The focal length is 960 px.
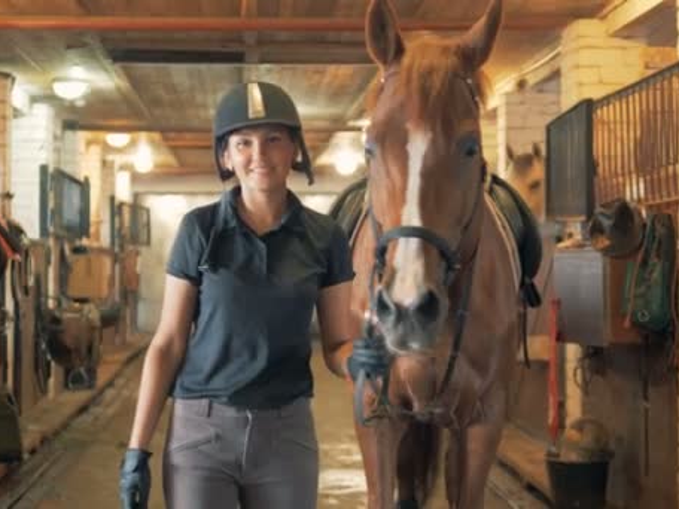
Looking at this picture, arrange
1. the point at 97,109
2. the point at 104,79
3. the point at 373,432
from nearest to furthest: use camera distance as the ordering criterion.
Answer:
the point at 373,432 < the point at 104,79 < the point at 97,109

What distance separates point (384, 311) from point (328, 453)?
4805 millimetres

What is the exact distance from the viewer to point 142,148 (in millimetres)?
12743

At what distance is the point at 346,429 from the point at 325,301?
5.80 m

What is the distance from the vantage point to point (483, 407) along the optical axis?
312 centimetres

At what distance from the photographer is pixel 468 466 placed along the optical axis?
121 inches

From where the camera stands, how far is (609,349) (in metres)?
5.46

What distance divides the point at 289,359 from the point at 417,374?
0.87 m

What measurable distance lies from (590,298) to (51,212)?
5.72 metres

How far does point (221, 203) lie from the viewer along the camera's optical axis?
6.99ft

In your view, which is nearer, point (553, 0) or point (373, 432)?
point (373, 432)

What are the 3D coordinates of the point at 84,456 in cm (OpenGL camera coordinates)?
(-179, -141, -670)

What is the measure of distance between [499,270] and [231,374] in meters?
1.47

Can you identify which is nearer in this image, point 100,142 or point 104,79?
point 104,79

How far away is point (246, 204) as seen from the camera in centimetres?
213

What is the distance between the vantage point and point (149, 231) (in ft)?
59.3

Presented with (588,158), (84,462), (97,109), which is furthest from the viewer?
(97,109)

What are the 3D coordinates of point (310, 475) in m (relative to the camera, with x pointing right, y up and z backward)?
(-0.06, -0.48, -2.09)

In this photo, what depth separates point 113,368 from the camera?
11226mm

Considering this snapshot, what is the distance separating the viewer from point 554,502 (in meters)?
5.08

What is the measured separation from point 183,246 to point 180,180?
1617 centimetres

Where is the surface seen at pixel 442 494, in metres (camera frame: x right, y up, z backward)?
(0.64, -1.49, -5.99)

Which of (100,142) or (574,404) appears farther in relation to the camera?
(100,142)
